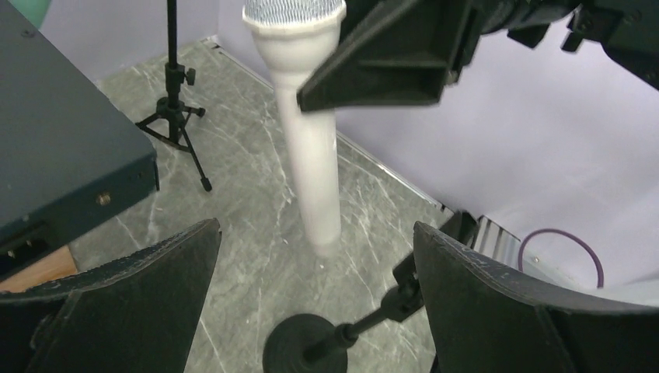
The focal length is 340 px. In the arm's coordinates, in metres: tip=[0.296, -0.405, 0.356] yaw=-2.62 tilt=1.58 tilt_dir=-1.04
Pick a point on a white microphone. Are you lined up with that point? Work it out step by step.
White microphone: pixel (294, 26)
Where the gripper would land if lowered straight down: below the picture
Offset right in the picture ≈ -0.029 m
Offset up in the picture ≈ 0.065 m
Picture right, in the arm's axes = (cos(yaw), sin(yaw)) = (cos(-2.62), sin(-2.62)) = (-0.867, -0.498)
Picture up, in the arm's axes = (-sin(yaw), cos(yaw)) = (0.498, -0.867)
Move = offset right × picture right + offset up × picture up = -0.029 × (-0.867, -0.498) + 0.065 × (0.498, -0.867) = (0.058, -0.042) m
Goal = tip + move = (0.296, -0.405) + (0.058, -0.042) = (0.354, -0.447) m
Length of the move = √(0.058² + (-0.042)²) = 0.072 m
Lined up (within 0.02 m)? 0.072 ≥ 0.02, so no
